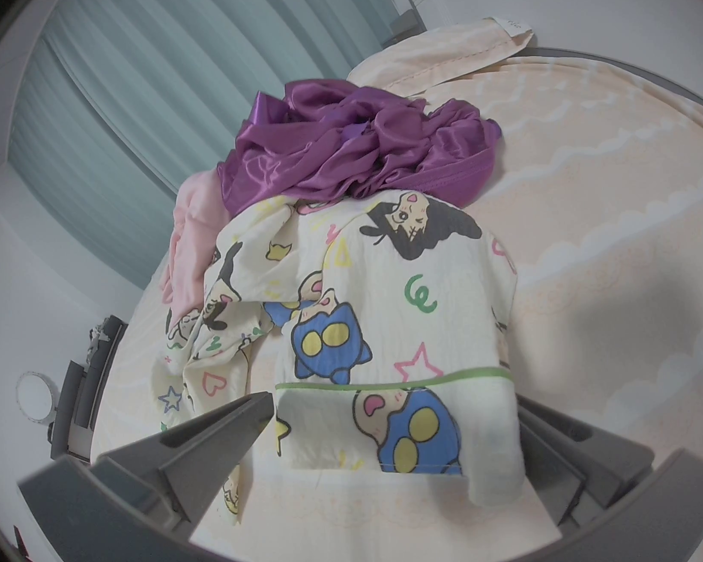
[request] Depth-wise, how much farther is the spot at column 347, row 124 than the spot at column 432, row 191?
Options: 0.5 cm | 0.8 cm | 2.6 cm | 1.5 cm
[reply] 2.6 cm
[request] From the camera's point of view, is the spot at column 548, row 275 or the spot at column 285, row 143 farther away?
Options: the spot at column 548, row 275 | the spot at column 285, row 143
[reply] the spot at column 285, row 143
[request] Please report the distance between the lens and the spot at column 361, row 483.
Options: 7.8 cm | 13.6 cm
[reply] 7.8 cm
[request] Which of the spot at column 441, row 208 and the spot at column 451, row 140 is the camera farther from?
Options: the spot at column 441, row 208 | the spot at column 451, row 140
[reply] the spot at column 451, row 140
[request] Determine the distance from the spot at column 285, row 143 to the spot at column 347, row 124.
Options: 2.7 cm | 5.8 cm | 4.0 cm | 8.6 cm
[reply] 5.8 cm
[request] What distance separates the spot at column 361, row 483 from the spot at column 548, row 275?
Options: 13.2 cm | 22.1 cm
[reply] 13.2 cm
